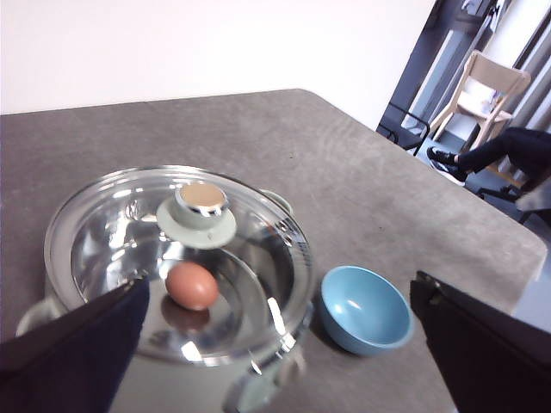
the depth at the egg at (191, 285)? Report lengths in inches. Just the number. 15.9
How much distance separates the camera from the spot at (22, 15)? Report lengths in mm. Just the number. 607
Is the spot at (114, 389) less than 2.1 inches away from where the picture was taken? nope
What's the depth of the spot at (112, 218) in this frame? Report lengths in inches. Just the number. 15.8
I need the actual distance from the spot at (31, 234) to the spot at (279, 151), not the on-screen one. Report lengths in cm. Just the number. 50.3
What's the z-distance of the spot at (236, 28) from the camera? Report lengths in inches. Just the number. 35.9
